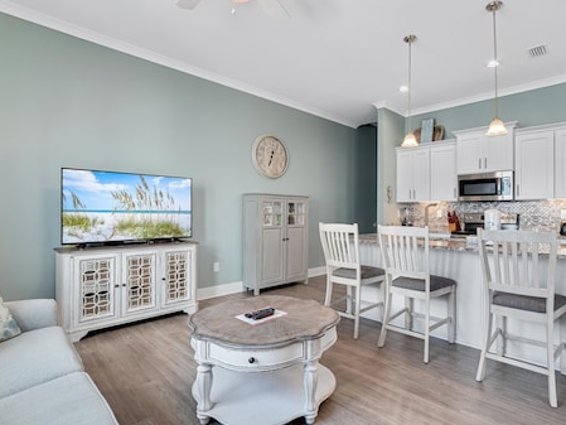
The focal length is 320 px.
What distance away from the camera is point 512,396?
1892 mm

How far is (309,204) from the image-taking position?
558 cm

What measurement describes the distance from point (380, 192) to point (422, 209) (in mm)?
881

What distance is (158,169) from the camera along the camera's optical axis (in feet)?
13.0

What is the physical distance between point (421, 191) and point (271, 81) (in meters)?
2.91

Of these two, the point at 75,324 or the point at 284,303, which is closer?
the point at 284,303

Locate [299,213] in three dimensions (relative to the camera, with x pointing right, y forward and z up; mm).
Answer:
(287, 4997, -20)

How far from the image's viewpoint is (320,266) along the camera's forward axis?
229 inches

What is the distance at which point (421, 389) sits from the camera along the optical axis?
6.69 feet

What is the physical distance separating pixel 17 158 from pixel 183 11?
200cm

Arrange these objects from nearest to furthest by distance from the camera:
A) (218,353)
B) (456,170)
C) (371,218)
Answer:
(218,353)
(456,170)
(371,218)

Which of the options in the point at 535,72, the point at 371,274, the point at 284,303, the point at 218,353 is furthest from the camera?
the point at 535,72

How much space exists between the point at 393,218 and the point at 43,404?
5015mm

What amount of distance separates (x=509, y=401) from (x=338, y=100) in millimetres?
4465

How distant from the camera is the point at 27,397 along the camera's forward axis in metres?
1.38

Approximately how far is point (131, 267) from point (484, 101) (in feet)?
17.4

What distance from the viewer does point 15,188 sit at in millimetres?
3184

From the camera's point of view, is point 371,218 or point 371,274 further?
point 371,218

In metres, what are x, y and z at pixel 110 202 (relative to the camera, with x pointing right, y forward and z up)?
(-1.69, 3.43, 0.10)

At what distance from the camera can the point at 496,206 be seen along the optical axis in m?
4.49

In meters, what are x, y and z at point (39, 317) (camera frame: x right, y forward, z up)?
(-1.44, 2.11, -0.63)

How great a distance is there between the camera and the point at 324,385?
6.58ft

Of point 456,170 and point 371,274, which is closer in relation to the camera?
point 371,274
